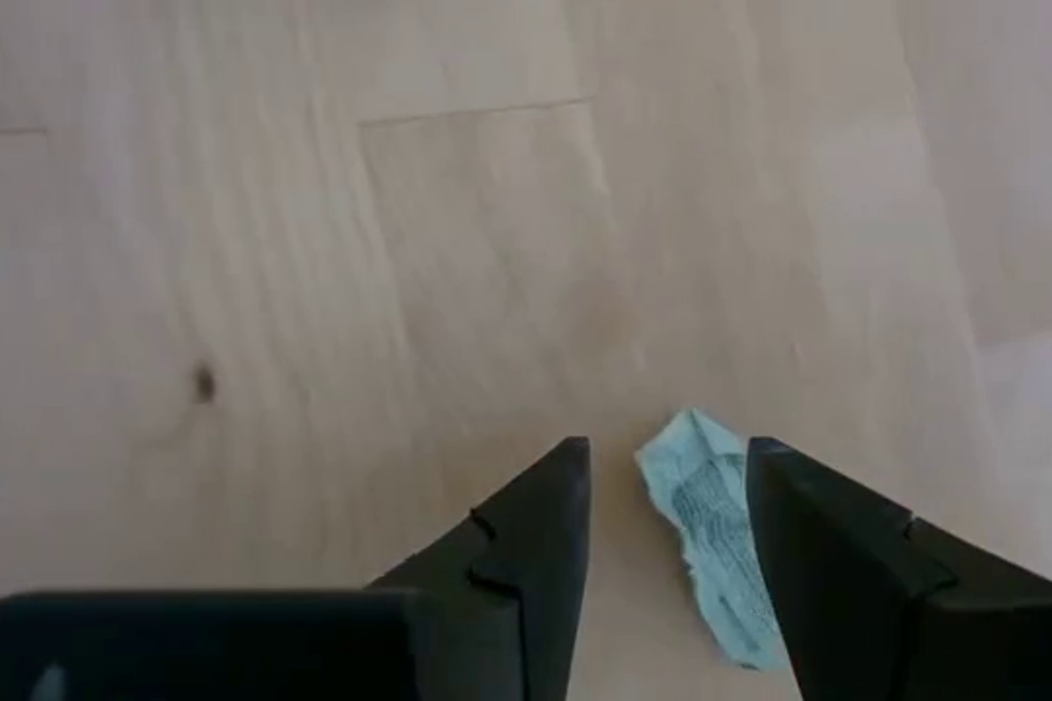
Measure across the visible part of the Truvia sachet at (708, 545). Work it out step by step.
True size ≈ 5.4 cm
Opposite edges: (684, 412), (730, 661)
Size in the image = √((730 - 684)² + (661 - 412)²) = 253 px
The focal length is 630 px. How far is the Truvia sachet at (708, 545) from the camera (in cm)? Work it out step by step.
Depth = focal length × true size / size in the image = 630 × 5.4 / 253 = 13.4 cm
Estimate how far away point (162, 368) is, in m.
0.104
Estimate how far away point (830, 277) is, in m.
0.152
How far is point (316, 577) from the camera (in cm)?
11.0
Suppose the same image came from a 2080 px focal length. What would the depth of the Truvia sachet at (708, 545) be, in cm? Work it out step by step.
Depth = focal length × true size / size in the image = 2080 × 5.4 / 253 = 44.4 cm
